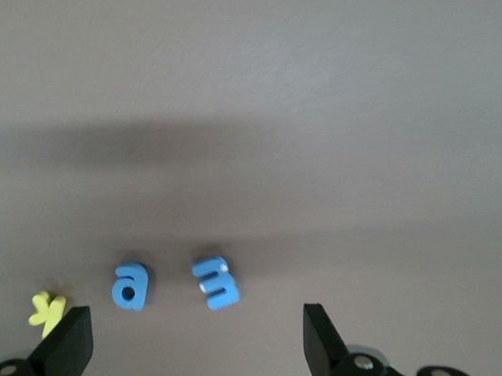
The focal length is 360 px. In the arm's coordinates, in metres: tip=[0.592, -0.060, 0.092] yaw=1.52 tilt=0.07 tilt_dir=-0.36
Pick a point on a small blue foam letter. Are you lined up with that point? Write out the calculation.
Small blue foam letter: at (128, 293)
Going straight down, the gripper lands at: (207, 240)
Error right in the picture ≈ -0.058 m
Error up in the picture ≈ -0.041 m
Picture right, in the arm's axes = (cos(yaw), sin(yaw)) = (cos(1.52), sin(1.52)) = (0.051, 0.999)
Picture up, in the arm's axes = (-sin(yaw), cos(yaw)) = (-0.999, 0.051)
Move = error right * picture right + error up * picture up = -0.058 * (0.051, 0.999) + (-0.041) * (-0.999, 0.051) = (0.038, -0.060) m
Goal = tip + move = (0.592, -0.060) + (0.038, -0.060) = (0.630, -0.120) m
Distance to move = sqrt(0.038^2 + (-0.060)^2) = 0.071 m
Lined up (within 0.02 m)? 0.071 >= 0.02, so no
